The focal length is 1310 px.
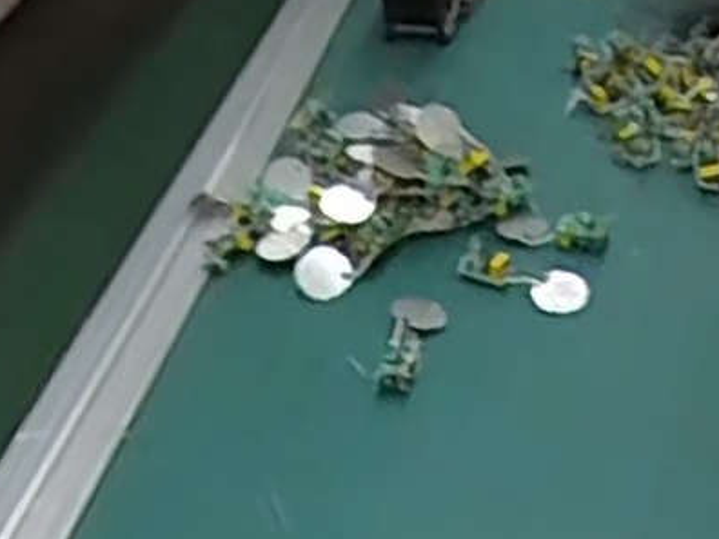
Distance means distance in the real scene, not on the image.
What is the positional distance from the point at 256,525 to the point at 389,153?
214 mm

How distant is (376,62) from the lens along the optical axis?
2.669 ft

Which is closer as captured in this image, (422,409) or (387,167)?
(422,409)

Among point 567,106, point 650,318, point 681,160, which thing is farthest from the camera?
point 567,106

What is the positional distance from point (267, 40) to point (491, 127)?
0.872ft

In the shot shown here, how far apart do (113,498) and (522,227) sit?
23.5 centimetres

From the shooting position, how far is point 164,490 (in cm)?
51.7

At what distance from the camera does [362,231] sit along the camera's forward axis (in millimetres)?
624

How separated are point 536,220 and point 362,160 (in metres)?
0.09

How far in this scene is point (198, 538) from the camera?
1.628 ft

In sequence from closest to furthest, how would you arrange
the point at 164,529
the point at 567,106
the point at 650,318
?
the point at 164,529, the point at 650,318, the point at 567,106

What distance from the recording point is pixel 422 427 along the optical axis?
534mm

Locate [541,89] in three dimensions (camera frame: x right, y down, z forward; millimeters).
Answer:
(104, -103, 745)

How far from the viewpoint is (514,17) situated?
83.6cm

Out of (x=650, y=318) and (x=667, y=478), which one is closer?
(x=667, y=478)

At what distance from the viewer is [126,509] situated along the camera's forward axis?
20.27 inches

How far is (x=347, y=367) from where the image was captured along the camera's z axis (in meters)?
0.56

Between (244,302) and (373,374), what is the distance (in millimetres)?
90

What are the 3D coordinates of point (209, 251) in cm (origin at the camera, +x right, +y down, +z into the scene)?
(-7.3, -0.9, 65.2)

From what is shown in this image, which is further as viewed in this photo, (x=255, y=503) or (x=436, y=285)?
(x=436, y=285)

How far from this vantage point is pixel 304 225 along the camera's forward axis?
645 millimetres

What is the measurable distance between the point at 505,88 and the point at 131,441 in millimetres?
321

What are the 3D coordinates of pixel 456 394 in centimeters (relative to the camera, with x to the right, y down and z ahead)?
(4.1, 5.2, 54.7)
